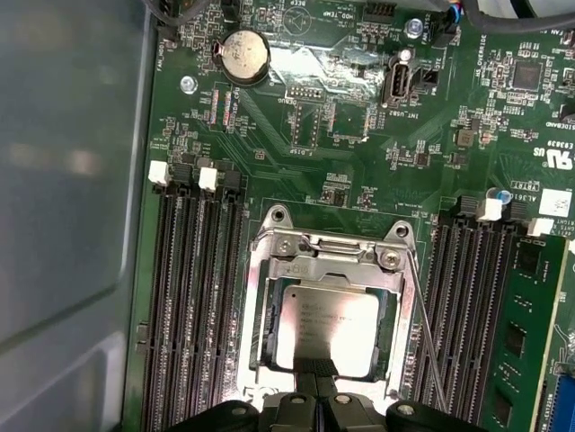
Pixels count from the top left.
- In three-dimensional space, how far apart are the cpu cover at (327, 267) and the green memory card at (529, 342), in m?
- 0.084m
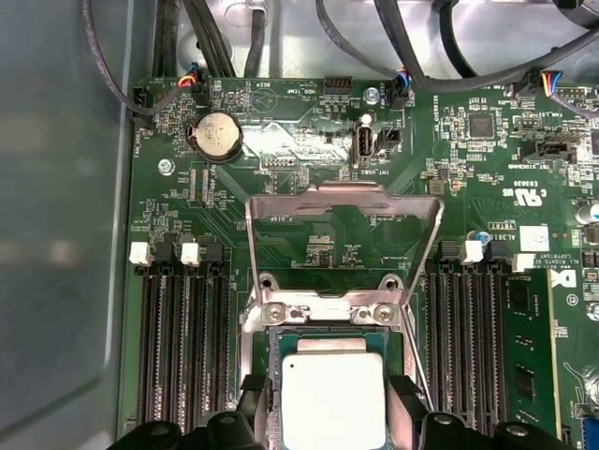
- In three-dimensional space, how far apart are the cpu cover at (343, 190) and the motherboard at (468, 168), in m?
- 0.093m
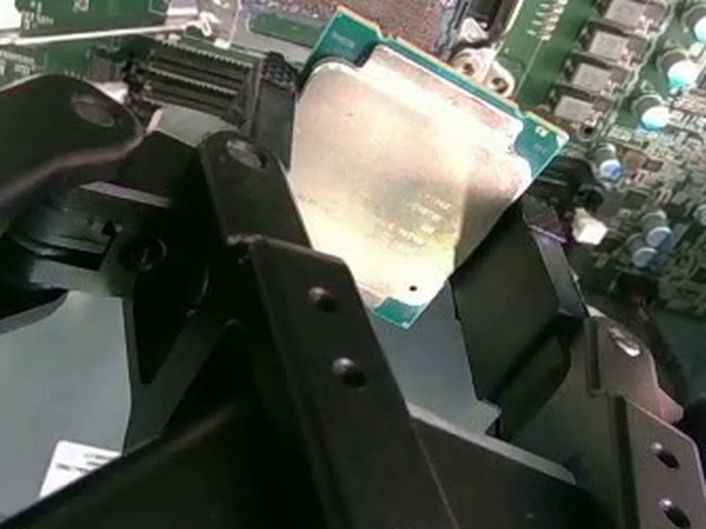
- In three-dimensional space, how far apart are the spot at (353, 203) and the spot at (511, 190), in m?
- 0.028m
